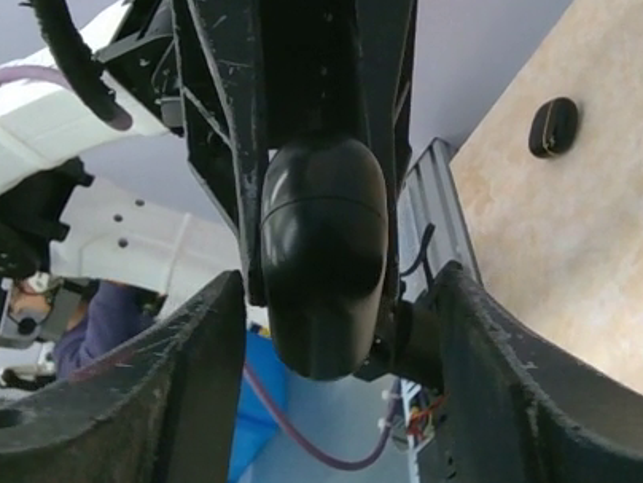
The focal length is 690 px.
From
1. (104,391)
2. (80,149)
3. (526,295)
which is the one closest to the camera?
(104,391)

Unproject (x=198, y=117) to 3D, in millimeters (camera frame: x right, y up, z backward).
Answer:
(-37, 38, -210)

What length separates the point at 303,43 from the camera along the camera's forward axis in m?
0.197

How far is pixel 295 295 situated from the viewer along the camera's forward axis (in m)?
0.128

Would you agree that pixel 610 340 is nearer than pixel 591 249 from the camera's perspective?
Yes

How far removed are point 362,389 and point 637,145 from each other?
1.277 feet

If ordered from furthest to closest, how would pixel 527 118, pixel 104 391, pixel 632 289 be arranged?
1. pixel 527 118
2. pixel 632 289
3. pixel 104 391

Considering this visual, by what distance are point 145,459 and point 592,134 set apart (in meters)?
0.537

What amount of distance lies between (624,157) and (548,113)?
0.093 metres

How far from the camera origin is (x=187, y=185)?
849 millimetres

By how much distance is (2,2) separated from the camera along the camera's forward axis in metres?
0.711

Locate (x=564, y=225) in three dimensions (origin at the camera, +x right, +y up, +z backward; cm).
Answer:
(19.4, 1.3, -53.8)

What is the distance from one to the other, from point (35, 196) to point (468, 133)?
1.676 ft

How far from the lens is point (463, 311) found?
0.389ft

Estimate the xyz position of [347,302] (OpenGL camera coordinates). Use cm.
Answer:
(0.5, -1.1, -12.8)

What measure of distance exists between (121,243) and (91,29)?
0.176 metres

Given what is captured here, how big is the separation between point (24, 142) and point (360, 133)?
30.6 centimetres

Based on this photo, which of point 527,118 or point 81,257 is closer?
point 81,257

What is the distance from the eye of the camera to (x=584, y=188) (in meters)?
0.529

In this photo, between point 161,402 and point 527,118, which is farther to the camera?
point 527,118

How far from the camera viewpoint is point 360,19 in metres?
0.168

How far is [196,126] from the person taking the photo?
21.2 cm

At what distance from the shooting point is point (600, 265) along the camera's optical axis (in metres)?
0.482
